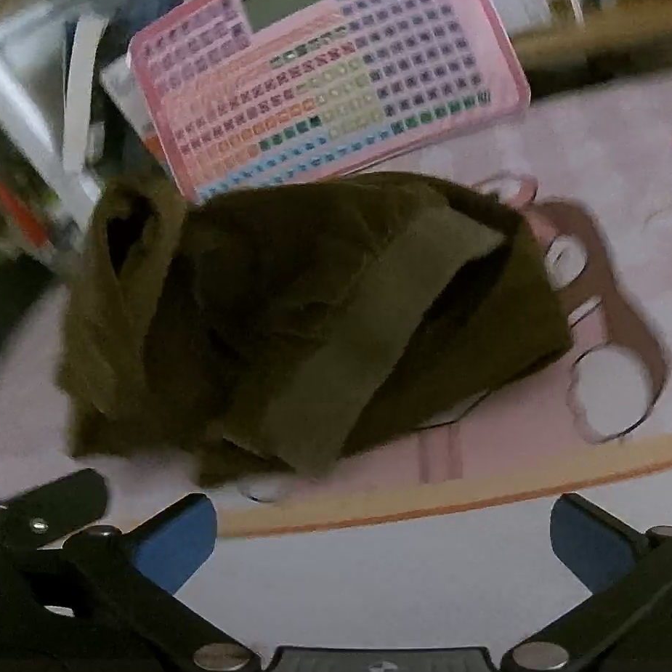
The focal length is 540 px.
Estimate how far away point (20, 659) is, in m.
0.05
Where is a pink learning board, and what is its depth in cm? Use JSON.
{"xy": [359, 44], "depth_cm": 37.7}
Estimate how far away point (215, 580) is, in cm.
22.5
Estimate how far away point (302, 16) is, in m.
0.37
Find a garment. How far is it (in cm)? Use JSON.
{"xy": [261, 330], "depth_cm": 23.6}
